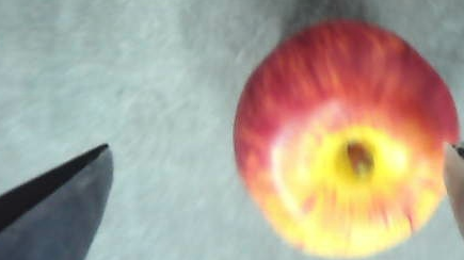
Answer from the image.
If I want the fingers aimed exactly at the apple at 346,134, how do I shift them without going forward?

Right: 0.7 inches and up: 0.1 inches

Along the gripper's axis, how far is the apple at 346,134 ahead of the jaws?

0.2 inches

